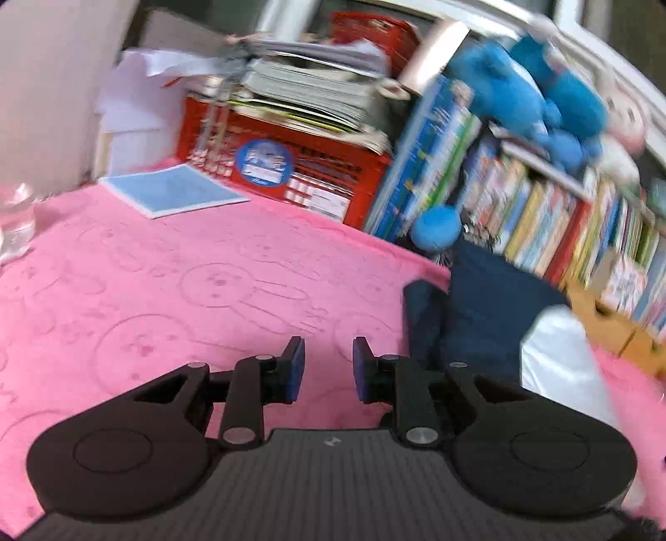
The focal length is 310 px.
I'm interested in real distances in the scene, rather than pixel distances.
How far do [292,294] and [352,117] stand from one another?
236 mm

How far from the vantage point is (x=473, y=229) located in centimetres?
46.9

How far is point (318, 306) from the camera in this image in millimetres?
274

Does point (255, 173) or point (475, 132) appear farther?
point (255, 173)

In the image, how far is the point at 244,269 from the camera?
28.3cm

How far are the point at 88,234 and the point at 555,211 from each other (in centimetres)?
64.9

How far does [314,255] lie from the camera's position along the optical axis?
14.22 inches

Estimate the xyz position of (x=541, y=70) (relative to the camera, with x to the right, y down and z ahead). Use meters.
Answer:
(0.346, -0.331, 0.348)

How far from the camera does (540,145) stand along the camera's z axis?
1.321 ft

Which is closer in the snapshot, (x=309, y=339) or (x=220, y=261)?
(x=309, y=339)

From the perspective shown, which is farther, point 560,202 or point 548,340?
point 560,202

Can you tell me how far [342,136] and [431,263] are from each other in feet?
0.733

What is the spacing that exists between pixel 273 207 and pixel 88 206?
0.852 ft

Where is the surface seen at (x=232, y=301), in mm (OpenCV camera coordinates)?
(-79, 24, 238)

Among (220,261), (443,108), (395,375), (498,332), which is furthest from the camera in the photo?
(443,108)

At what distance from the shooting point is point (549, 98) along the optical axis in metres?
0.371

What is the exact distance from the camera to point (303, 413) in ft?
0.557

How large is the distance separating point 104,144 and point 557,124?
702 millimetres

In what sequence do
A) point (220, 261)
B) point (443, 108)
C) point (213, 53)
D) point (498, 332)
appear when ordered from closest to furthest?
point (498, 332) → point (220, 261) → point (443, 108) → point (213, 53)

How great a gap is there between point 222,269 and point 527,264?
485 millimetres

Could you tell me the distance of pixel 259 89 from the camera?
385 mm

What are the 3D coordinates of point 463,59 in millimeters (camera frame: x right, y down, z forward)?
(208, -337, 381)

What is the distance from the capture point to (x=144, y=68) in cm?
31.4
